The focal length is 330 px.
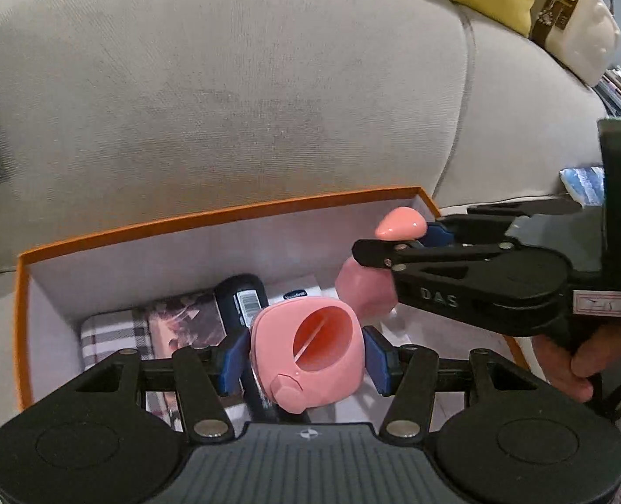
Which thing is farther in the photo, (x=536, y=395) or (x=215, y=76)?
(x=215, y=76)

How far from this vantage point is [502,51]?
0.337 m

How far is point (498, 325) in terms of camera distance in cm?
11.7

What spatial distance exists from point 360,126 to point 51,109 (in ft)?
0.964

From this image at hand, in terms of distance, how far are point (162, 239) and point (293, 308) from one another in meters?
0.098

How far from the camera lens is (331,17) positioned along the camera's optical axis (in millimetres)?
242

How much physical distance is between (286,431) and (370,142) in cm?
32.1

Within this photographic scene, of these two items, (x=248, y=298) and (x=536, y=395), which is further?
(x=248, y=298)

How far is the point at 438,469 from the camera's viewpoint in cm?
4.7

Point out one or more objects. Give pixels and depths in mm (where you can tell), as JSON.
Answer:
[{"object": "pink hollow cup-like container", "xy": [306, 352], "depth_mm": 132}, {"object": "orange box", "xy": [218, 218], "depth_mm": 181}, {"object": "barcode", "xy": [243, 297], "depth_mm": 234}, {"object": "white packet", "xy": [300, 293]}, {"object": "bottle", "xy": [366, 287]}, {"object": "dark printed box", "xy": [184, 320], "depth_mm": 223}]

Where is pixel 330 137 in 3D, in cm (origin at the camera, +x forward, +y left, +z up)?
(31.0, -2.0, 11.3)

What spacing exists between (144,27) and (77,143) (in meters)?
0.110

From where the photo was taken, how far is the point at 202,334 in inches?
8.71

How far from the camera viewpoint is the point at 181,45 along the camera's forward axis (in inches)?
8.17

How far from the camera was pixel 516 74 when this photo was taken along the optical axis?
36.2cm

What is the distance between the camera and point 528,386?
0.068 m

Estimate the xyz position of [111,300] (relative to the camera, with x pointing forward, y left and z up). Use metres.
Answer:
(0.202, 0.144, -0.035)

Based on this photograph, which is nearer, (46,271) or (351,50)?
(46,271)
